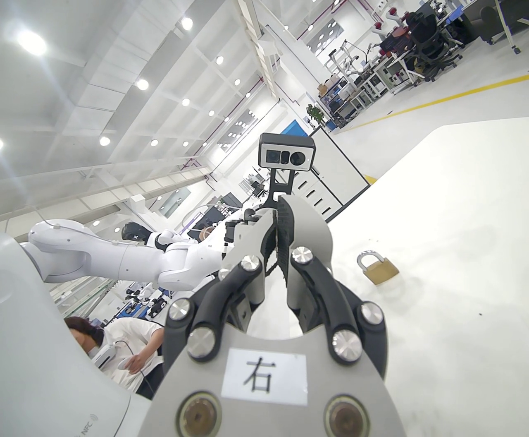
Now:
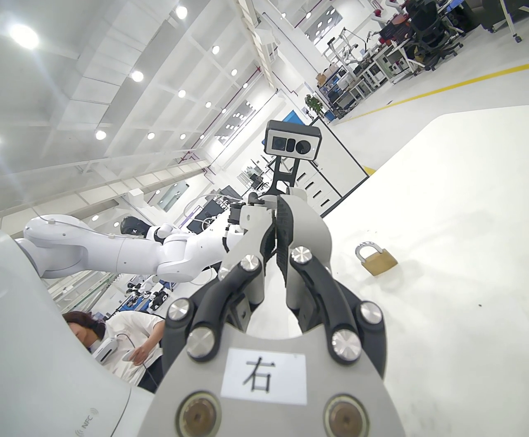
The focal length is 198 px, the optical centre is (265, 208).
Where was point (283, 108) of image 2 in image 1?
[285, 117]
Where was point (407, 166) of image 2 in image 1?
[407, 176]
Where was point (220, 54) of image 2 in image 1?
[224, 64]
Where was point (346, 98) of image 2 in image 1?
[347, 108]
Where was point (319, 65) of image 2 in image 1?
[321, 75]
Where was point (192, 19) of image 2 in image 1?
[197, 30]
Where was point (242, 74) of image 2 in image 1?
[245, 84]
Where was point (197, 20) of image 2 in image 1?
[202, 31]
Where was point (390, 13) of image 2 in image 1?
[390, 25]
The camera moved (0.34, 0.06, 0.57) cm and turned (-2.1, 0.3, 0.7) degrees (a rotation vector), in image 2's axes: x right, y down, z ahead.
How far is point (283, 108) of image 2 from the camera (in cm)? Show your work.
Same point in image 1: (285, 117)
Lens distortion: small
Without the rotation = (285, 117) rotated by (2.1, -0.3, -0.7) degrees = (283, 108)
Disparity in x = 283 − 283 = 0 px, too small to triangulate
Depth ≈ 599.4 cm
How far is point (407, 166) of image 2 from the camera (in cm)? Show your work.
Same point in image 1: (407, 176)
Lens distortion: small
Without the rotation = (407, 176) rotated by (2.1, -0.3, -0.7) degrees = (406, 167)
Disparity in x = 406 − 407 = -1 px, too small to triangulate
Depth ≈ 45.9 cm
